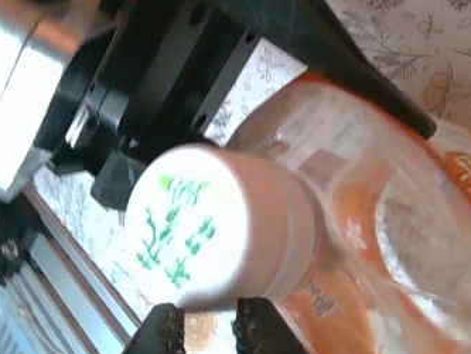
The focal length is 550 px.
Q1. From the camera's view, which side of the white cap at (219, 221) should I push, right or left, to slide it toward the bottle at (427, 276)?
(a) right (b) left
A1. (b)

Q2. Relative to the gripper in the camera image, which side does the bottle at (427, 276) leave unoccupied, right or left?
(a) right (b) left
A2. (b)

